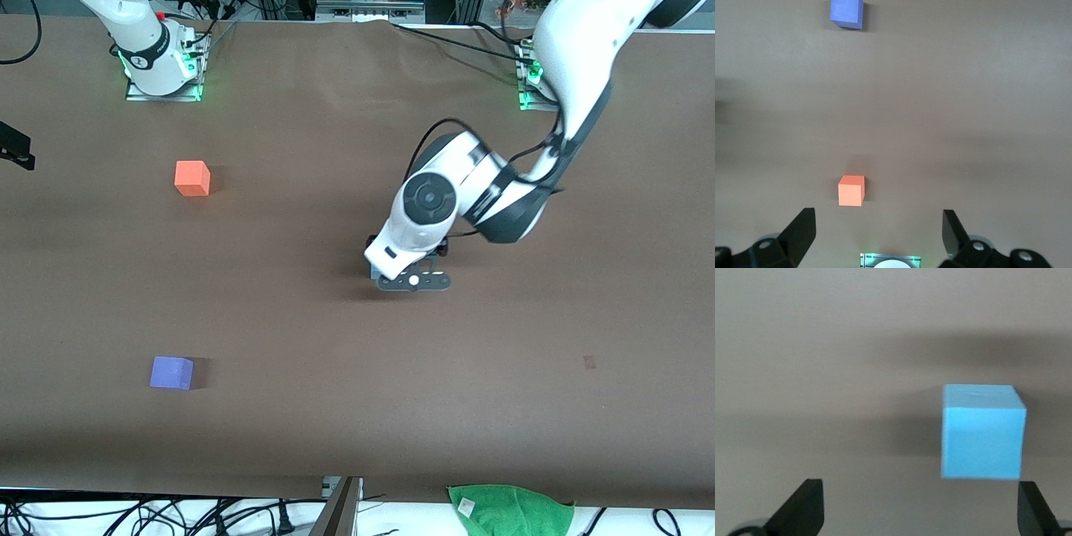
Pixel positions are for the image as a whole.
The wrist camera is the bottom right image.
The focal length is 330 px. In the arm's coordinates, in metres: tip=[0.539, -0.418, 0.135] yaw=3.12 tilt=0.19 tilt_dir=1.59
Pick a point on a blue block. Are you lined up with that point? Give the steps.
Blue block: at (983, 431)
Going straight down, the gripper lands at: (930, 384)
Gap right in the image: about 0.040 m
Gap up in the image: about -0.010 m
Image right, in the arm's axes = (cos(yaw), sin(yaw)) = (cos(3.12), sin(3.12)) = (-1.000, 0.022)
Image up, in the arm's axes = (-sin(yaw), cos(yaw)) = (-0.022, -1.000)
Move = gap right * image right + gap up * image up = 0.040 * (-1.000, 0.022) + (-0.010) * (-0.022, -1.000) = (-0.040, 0.011) m
Target = tip + move = (0.539, -0.418) + (-0.040, 0.011) = (0.499, -0.407) m
Length of the move = sqrt((-0.040)^2 + 0.011^2) = 0.041 m
Lined up (within 0.02 m)? 0.041 >= 0.02, so no
